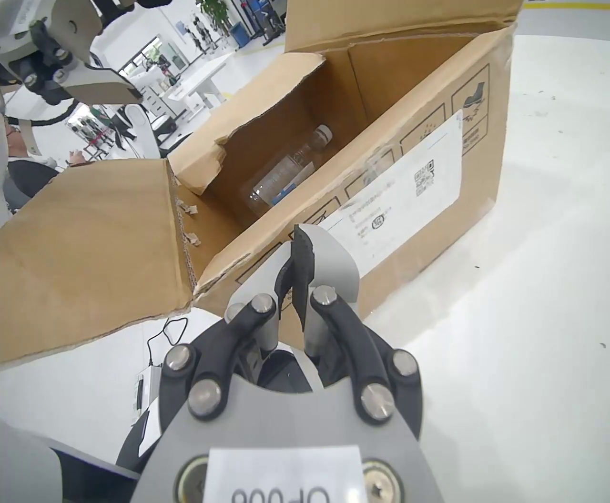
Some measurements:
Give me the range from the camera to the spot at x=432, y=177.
I'd say 15.4 cm.
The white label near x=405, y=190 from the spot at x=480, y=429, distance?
Looks like 17.5 cm.
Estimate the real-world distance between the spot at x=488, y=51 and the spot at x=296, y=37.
Close to 26.8 cm.
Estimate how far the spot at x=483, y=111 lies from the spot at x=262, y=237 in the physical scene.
About 16.4 cm apart.
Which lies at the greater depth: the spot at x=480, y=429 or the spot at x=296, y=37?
That would be the spot at x=296, y=37.
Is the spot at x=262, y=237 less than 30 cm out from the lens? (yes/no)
Yes.
